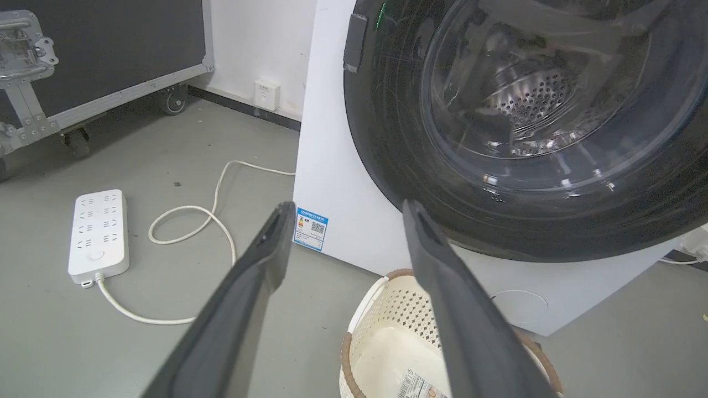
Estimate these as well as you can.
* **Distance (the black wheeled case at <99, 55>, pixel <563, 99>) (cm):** 98.6
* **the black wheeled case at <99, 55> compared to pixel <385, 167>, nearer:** pixel <385, 167>
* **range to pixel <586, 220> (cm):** 35.0
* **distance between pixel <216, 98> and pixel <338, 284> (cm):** 99.6
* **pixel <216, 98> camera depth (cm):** 116.3
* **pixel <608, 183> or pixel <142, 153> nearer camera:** pixel <608, 183>
